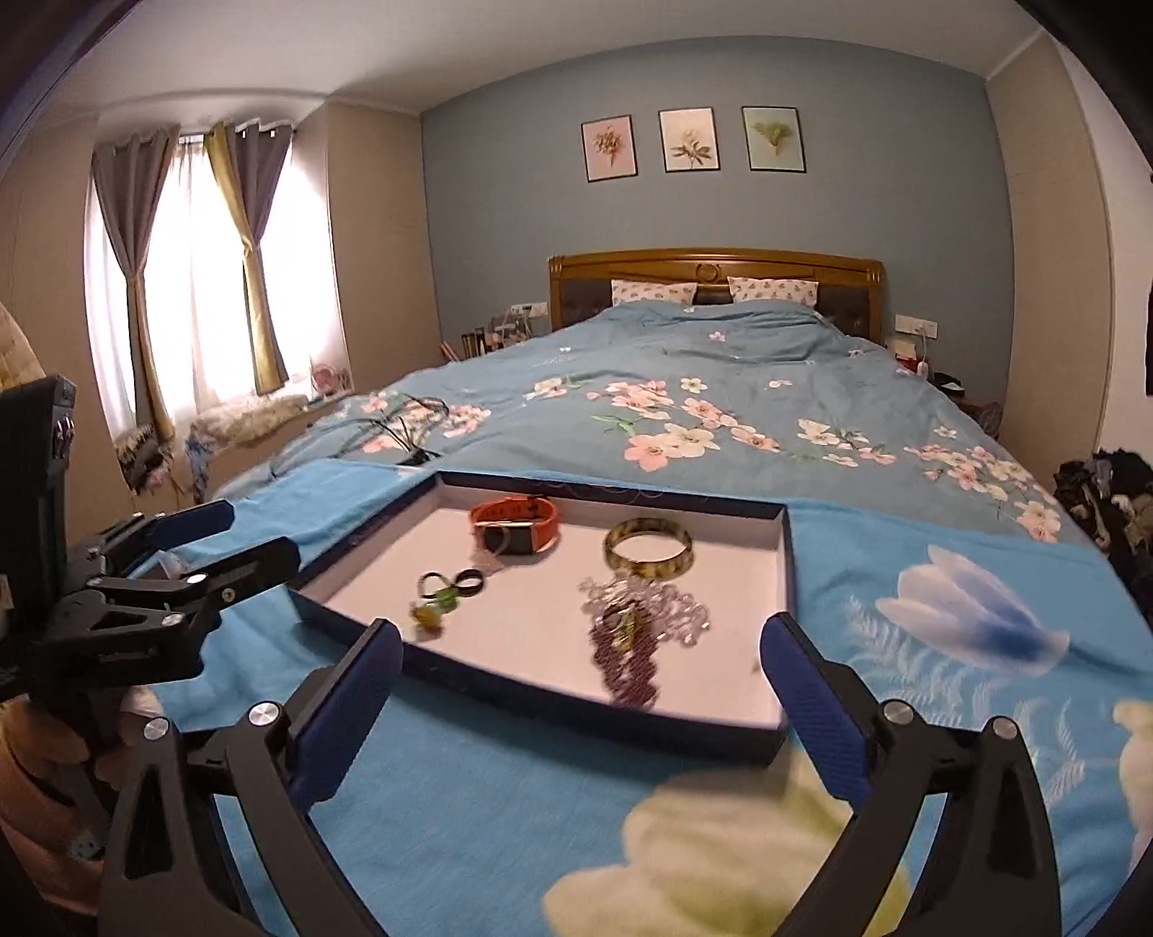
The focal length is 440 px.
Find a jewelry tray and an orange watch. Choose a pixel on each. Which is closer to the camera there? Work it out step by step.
Jewelry tray: pixel (514, 646), depth ≈ 23.5 cm
Orange watch: pixel (518, 525), depth ≈ 30.4 cm
Depths: 23.5 < 30.4
Answer: jewelry tray
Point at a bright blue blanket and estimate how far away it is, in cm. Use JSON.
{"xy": [470, 818], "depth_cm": 14.4}
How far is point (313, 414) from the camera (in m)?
2.080
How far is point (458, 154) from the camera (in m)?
2.169
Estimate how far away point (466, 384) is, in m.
1.226
